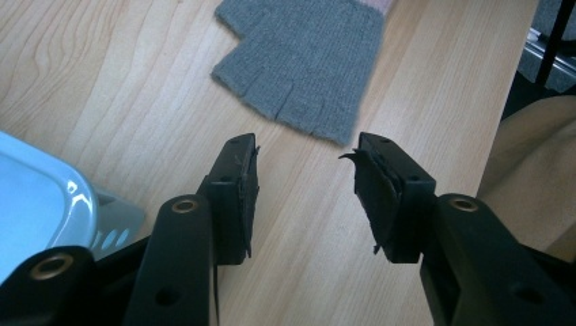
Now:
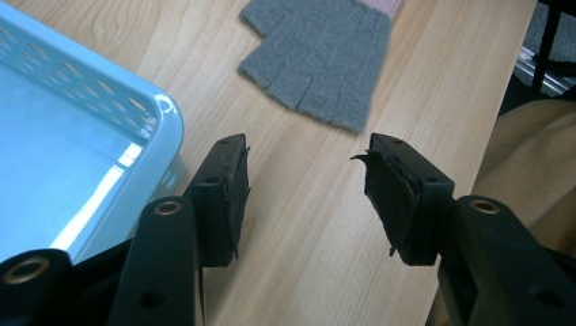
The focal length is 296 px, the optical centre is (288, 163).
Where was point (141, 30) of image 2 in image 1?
[91, 56]
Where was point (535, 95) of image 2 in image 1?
[542, 93]
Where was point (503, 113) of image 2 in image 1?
[507, 116]
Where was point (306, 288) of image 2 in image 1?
out of view
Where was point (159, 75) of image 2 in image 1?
[113, 107]
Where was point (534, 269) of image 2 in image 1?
on the gripper
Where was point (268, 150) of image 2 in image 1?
hidden
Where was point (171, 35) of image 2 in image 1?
[125, 60]
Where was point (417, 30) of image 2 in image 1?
[406, 33]
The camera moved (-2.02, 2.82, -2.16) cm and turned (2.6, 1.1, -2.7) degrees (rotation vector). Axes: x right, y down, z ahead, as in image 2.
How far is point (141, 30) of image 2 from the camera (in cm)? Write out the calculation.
Same point in image 1: (91, 56)
Lens distortion: small
With the camera's turn undone = (91, 56) rotated by (-2.6, -1.1, 2.7) degrees = (91, 60)
Parallax in x = 91 - 141 = -50 px
Pixels from centre = 91 - 288 = -197 px
Depth = (focal length * move right - pixels from centre * move ahead) / parallax = (296 * (-2.02) - (-197) * (-2.16)) / (-50) = (-597.92 - 425.52) / (-50) = -1023.44 / (-50) = 20.5 cm
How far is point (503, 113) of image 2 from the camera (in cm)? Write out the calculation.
Same point in image 1: (507, 116)
Lens distortion: small
With the camera's turn undone = (507, 116) rotated by (-2.6, -1.1, 2.7) degrees = (499, 140)
Parallax in y = 140 - 113 = 27 px
Pixels from centre = 140 - 163 = -23 px
Depth = (focal length * move down - pixels from centre * move ahead) / parallax = (296 * 2.82 - (-23) * (-2.16)) / 27 = (834.72 - 49.68) / 27 = 785.04 / 27 = 29.1 cm
